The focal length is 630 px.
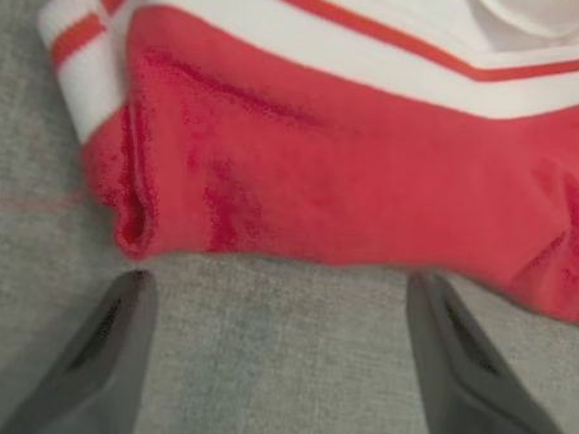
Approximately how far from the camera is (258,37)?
0.353 ft

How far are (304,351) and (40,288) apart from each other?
58 mm

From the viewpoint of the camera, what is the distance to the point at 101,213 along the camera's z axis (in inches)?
4.13

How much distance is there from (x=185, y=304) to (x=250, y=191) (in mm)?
24

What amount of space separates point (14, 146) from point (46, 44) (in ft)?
0.06

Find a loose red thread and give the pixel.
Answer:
[26,204]

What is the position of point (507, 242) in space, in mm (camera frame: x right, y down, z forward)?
(54, 6, 156)

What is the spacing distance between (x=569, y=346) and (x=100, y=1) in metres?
0.18

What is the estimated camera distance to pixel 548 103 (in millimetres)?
170

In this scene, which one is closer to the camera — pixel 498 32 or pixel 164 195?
pixel 164 195

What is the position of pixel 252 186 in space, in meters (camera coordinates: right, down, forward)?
(-0.006, -0.005, 0.111)

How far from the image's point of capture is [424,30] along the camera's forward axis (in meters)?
0.14

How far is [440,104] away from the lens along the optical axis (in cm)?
13.6

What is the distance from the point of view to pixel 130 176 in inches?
3.91

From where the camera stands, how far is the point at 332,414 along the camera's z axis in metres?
0.14

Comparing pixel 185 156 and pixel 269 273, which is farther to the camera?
pixel 269 273

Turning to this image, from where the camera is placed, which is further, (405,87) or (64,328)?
(405,87)

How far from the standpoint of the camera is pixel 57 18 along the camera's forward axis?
0.10m
